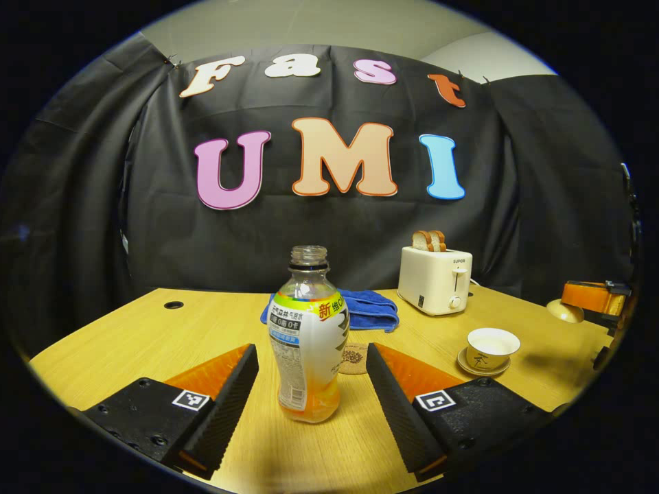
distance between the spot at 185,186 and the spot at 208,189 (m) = 0.090
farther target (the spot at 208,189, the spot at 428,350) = spot at 208,189
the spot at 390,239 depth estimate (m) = 0.685
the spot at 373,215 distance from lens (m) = 0.659
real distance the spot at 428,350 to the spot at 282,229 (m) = 0.520
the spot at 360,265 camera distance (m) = 0.679
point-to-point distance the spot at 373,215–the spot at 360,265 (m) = 0.180
